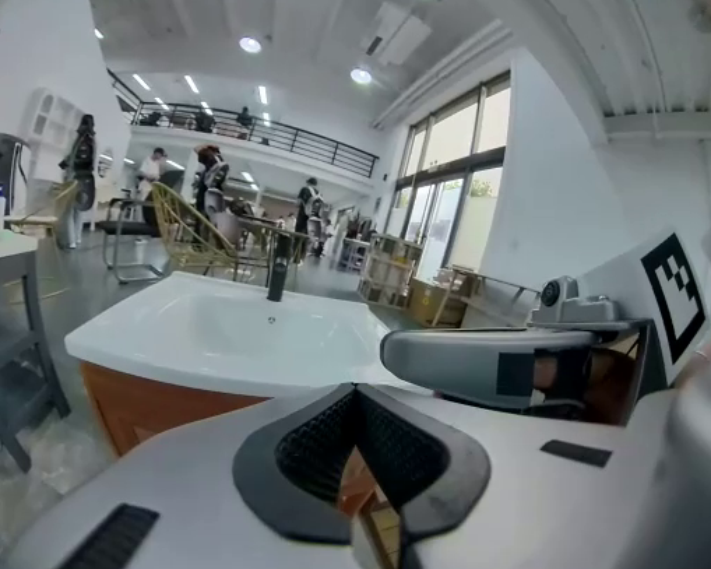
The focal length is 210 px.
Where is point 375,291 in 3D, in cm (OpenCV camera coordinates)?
(24.4, 8.8, 262.5)

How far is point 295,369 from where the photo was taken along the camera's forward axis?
0.290 m

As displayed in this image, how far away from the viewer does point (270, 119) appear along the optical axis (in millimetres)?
4665

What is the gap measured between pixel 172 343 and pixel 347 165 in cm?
631.3

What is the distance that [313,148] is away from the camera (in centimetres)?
514.0

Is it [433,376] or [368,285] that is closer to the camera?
[433,376]

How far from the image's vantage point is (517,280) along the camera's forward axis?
1.978 m

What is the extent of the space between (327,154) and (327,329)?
6089 mm

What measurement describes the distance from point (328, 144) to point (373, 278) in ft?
15.545

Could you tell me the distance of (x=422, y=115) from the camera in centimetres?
429.6

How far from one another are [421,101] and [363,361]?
577.9cm

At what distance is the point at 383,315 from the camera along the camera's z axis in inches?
93.50

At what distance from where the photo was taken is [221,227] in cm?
147.4

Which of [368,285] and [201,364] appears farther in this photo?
[368,285]

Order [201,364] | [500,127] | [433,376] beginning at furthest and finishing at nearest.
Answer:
1. [500,127]
2. [201,364]
3. [433,376]

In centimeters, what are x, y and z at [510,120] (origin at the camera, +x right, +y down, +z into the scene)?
(210.9, -220.4, 204.4)

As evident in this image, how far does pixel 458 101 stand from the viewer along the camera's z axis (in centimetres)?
334.6

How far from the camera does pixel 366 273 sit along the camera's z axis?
2.747 m

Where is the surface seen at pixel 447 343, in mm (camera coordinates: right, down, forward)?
(43, 27, 92)

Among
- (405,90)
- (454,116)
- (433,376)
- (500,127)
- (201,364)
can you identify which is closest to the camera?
(433,376)

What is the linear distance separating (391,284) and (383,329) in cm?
213.8

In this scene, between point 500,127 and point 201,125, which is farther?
point 201,125

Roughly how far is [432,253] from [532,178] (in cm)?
211.4
